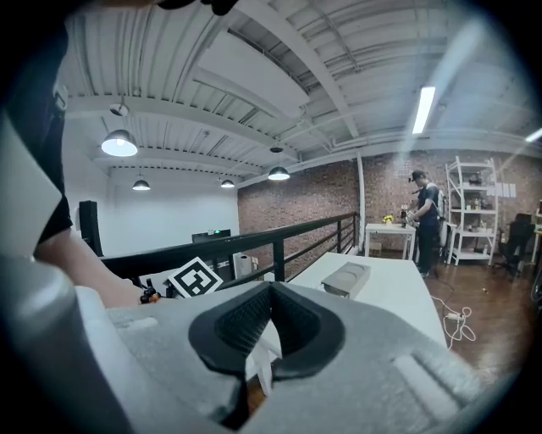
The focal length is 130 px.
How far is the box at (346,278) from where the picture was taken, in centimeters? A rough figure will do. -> 42
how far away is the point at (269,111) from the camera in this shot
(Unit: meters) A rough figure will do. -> 1.70
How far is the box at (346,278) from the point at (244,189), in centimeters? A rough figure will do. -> 626
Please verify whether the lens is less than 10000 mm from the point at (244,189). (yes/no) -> Yes.
